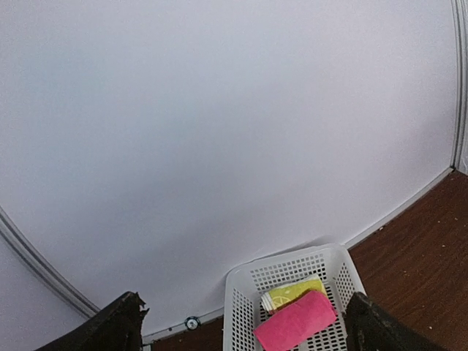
what move, relative to the hand itself, reaches the pink towel at (306,317) For the jaws to reach the pink towel at (306,317), they need to travel 12.1 centimetres right, 31.2 centimetres down and 20.3 centimetres forward.
